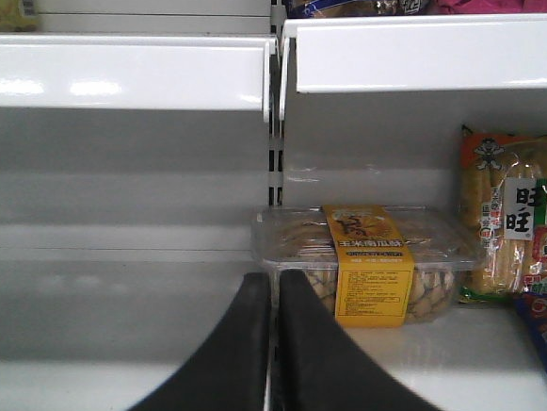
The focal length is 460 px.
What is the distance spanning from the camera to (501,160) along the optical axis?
537 mm

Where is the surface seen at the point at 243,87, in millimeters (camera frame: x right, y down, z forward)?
(-14, -54, 208)

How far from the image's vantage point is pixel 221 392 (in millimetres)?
67

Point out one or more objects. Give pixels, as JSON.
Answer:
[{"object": "clear snack tub", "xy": [366, 261]}]

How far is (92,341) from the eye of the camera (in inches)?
19.22

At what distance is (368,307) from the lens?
479 mm

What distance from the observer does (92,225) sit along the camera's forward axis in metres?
0.617

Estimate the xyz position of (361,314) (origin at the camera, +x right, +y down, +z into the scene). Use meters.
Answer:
(0.091, 0.112, 0.483)

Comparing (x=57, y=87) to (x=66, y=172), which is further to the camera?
(x=66, y=172)

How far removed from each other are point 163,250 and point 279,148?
21.0cm

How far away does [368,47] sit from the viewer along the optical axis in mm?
197

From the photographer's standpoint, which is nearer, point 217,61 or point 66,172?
point 217,61

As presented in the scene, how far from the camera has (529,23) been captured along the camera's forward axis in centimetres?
19.5

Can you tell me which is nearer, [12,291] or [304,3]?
[304,3]

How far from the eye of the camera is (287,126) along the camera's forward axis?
56.8 centimetres

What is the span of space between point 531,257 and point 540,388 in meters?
0.161

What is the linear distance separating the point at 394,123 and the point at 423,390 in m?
0.304

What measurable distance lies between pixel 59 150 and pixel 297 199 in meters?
0.307
